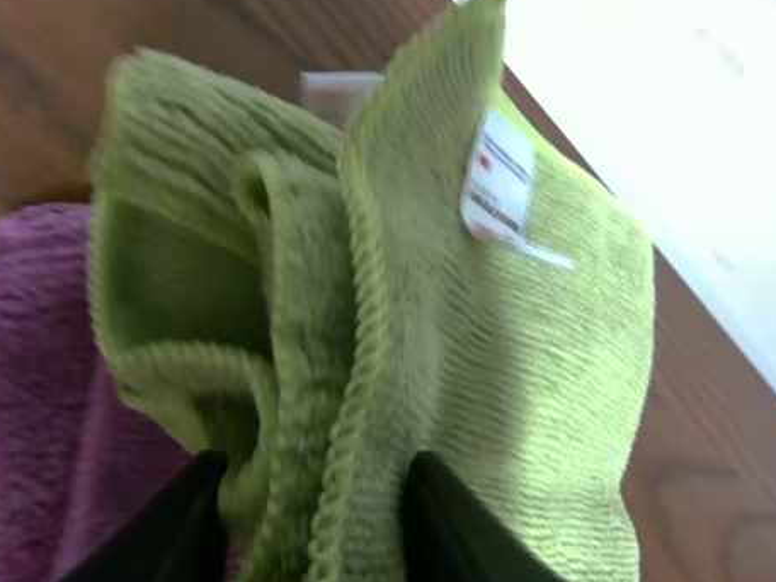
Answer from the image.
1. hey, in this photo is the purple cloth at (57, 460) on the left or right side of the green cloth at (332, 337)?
Left.
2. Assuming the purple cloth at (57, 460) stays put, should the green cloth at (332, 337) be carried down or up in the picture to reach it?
Down.
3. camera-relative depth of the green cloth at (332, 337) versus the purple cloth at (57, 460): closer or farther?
Closer.
